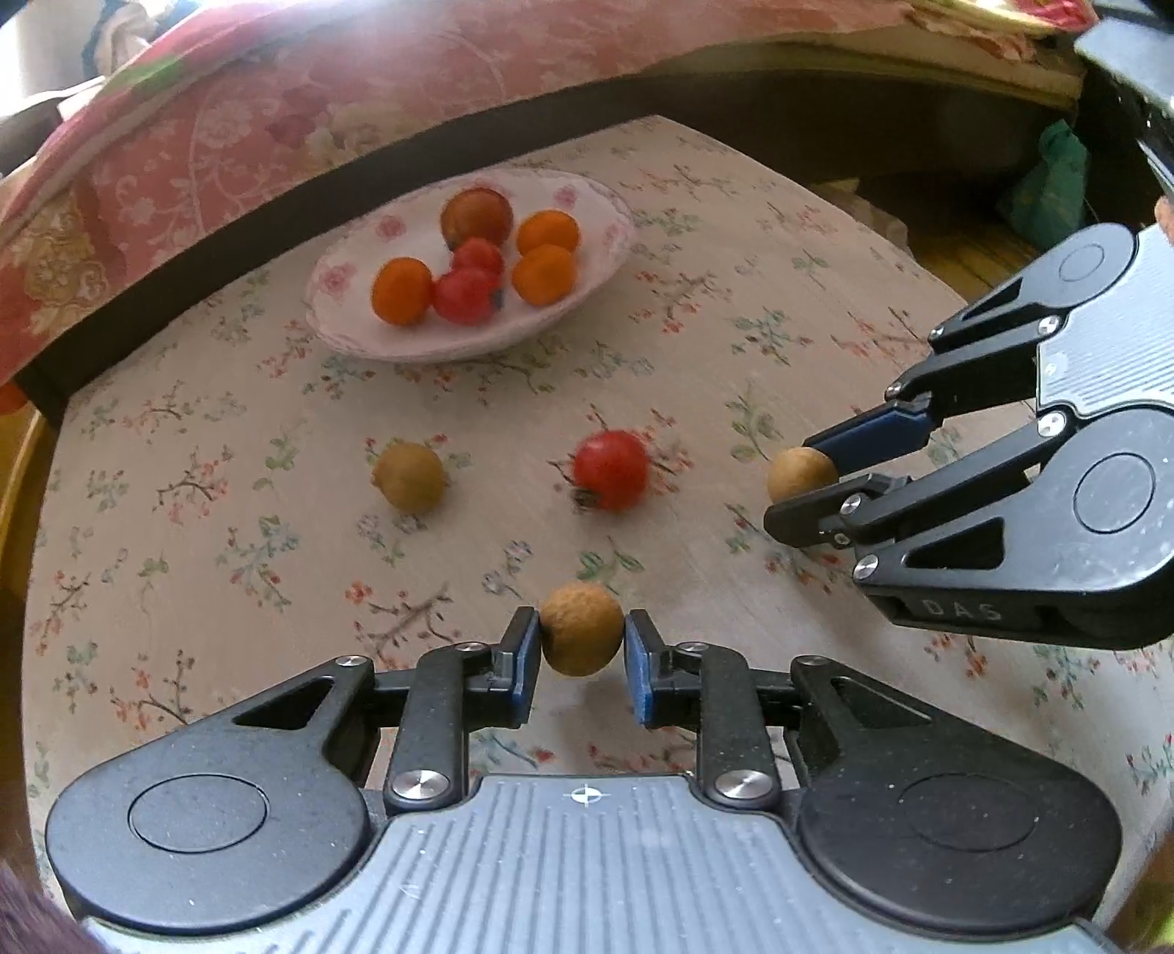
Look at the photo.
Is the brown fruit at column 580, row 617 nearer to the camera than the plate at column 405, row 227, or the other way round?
The brown fruit is closer to the camera.
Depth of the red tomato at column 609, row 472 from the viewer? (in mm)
189 mm or so.
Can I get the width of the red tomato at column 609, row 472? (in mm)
roughly 26 mm
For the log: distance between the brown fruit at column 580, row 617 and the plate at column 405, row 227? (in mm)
The distance is about 284 mm.
